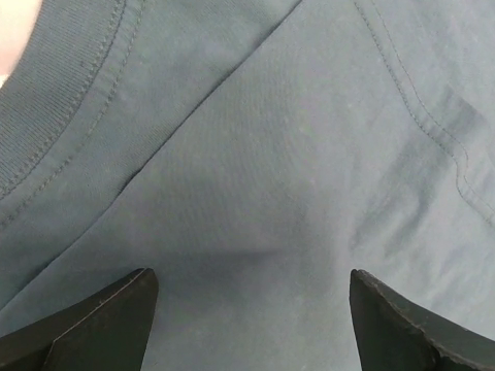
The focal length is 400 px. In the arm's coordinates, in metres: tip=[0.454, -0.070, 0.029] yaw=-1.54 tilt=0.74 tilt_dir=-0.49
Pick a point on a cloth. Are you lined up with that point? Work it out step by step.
Cloth: pixel (253, 131)
Spot straight below the gripper: (233, 262)
Offset right in the picture ≈ 0.008 m
Offset up in the picture ≈ 0.053 m
Picture right, in the arm's axes = (cos(yaw), sin(yaw)) = (cos(-1.54), sin(-1.54)) = (0.031, -1.000)
Picture up, in the arm's axes = (-sin(yaw), cos(yaw)) = (1.000, 0.031)
Move = offset right · picture right + offset up · picture up = 0.008 · (0.031, -1.000) + 0.053 · (1.000, 0.031) = (0.053, -0.006) m
New position = tip + move = (0.454, -0.070) + (0.053, -0.006) = (0.507, -0.076) m
Length of the move = √(0.053² + (-0.006)²) = 0.053 m
Lined up (within 0.02 m)? 0.053 ≥ 0.02, so no
